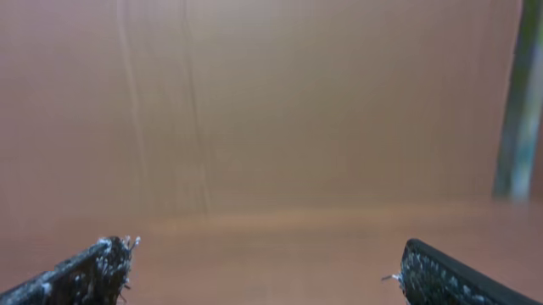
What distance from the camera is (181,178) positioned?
2.137ft

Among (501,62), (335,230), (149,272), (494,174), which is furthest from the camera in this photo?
(494,174)

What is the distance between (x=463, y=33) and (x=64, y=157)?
0.924m

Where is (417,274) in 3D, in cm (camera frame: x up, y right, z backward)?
(-3.9, 4.7, -8.6)

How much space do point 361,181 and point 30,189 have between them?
0.800 meters

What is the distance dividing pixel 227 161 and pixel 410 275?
56.6 cm

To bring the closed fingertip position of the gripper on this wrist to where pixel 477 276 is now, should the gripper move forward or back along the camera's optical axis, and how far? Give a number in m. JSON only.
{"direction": "back", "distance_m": 0.027}

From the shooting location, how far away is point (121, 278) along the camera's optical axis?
0.089m

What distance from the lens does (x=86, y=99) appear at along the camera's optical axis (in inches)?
24.17

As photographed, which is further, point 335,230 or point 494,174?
point 494,174

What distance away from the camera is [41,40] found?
0.587m

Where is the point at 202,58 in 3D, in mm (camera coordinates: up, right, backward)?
(197, -142, -586)

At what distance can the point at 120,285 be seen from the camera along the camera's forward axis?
88mm

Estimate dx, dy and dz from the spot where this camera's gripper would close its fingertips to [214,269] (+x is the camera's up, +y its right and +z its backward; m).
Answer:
(-0.160, -0.090, -0.355)

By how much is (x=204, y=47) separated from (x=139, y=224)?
0.424 metres

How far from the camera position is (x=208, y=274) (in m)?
0.440

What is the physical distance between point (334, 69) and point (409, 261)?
542 mm

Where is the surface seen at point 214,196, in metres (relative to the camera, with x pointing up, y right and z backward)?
(-0.110, -0.131, -0.659)

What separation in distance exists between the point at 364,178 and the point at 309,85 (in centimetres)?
24.9

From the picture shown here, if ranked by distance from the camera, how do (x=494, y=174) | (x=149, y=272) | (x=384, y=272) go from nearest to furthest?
(x=384, y=272) < (x=149, y=272) < (x=494, y=174)

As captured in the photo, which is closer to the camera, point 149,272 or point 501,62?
point 149,272

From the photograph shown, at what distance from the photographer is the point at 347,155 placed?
0.626 m

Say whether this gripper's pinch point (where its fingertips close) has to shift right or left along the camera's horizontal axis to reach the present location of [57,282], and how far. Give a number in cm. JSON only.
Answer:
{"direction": "left", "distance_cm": 4.9}

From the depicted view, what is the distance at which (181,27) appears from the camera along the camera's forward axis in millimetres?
572

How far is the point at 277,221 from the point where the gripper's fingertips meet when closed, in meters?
0.505

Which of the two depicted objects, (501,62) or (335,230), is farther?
(501,62)

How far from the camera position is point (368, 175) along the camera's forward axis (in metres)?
0.635
